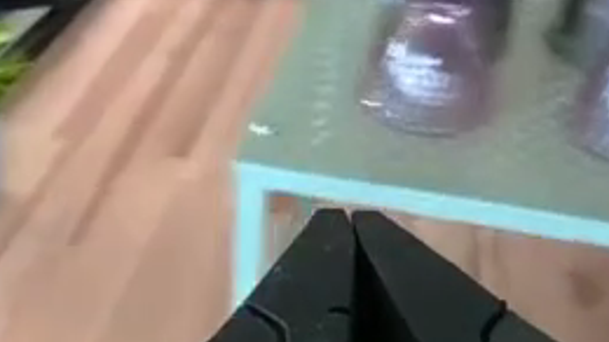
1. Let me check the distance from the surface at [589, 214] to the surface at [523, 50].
Straight line: 14 cm.
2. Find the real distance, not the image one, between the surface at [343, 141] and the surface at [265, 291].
~29 cm
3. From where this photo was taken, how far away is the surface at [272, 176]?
Estimated at 35 cm.
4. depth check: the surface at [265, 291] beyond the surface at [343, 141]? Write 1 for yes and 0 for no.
0
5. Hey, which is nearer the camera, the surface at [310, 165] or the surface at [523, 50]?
Going with the surface at [310, 165].
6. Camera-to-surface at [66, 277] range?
Around 49 cm.
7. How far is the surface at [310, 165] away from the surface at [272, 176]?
2 cm or so.
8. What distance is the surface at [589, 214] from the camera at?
Around 33 cm.
